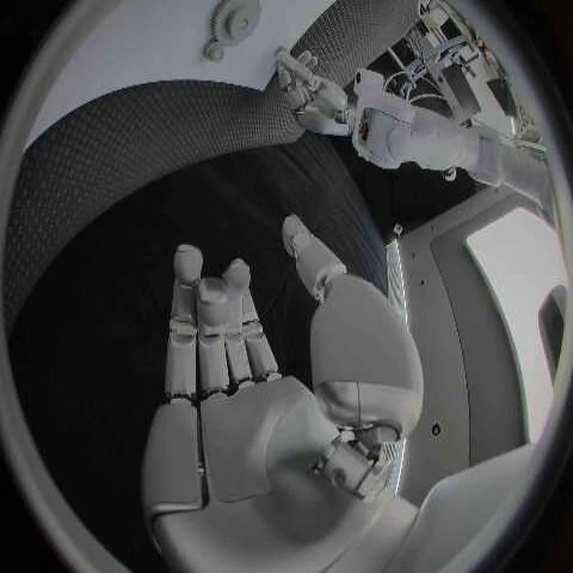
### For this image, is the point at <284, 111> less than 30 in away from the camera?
yes

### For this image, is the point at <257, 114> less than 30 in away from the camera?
yes

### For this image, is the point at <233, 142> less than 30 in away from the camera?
yes

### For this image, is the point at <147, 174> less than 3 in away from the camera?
no

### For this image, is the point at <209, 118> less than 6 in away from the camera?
no

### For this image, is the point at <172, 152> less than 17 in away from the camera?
yes

